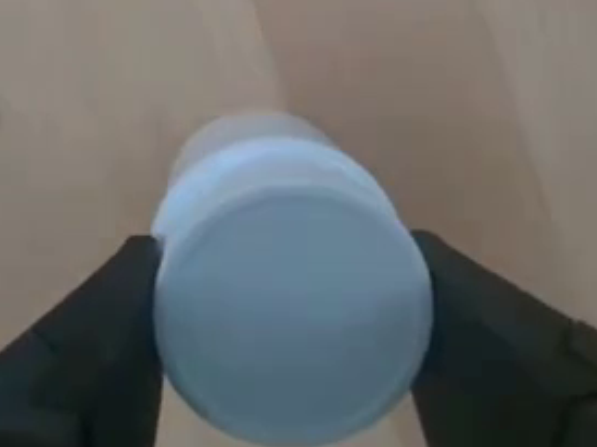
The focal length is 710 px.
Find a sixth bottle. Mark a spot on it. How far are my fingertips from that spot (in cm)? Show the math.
Where the fingertips would meet: at (270, 278), depth ~ 10.9 cm
Sixth bottle: at (284, 301), depth ~ 8.7 cm
Ahead = object depth - fingertip depth = 8.7 - 10.9 = -2.2 cm
Right of the fingertips ~ 0.0 cm
Down from the fingertips ~ -0.1 cm
Total distance = sqrt(ahead**2 + right**2 + down**2) = sqrt((-2.2)**2 + 0.0**2 + (-0.1)**2) = 2.2 cm
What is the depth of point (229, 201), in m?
0.09
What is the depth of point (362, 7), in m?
0.16
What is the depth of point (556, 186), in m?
0.15
